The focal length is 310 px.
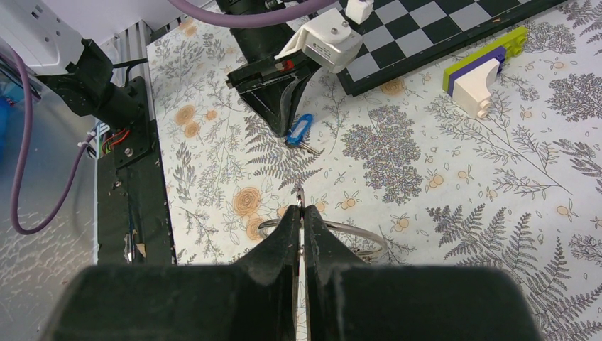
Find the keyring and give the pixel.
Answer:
[355,233]

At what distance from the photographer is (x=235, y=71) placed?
0.334 metres

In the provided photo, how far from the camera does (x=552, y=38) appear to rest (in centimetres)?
35.1

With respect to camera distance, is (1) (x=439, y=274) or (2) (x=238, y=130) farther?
(2) (x=238, y=130)

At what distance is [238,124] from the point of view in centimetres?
45.7

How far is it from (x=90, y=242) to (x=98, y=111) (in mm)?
200

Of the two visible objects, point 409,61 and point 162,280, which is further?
point 409,61

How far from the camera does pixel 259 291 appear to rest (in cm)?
3.8

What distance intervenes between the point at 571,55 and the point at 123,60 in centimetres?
76.5

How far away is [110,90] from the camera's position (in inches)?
18.90

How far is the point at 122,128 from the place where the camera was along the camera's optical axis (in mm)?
523

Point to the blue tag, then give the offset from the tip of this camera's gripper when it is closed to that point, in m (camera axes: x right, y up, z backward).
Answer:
[299, 129], offset (-0.005, 0.077, -0.261)

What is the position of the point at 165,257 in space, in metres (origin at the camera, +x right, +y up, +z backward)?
(-0.181, -0.109, -0.398)

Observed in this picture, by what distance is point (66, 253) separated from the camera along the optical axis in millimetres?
458

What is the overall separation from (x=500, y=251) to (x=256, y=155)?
29.9 cm

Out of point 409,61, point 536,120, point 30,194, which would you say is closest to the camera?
point 536,120

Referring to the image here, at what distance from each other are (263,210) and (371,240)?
137 millimetres

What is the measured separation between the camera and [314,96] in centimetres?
43.1

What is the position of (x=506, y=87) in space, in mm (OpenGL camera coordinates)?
(230, 99, -345)
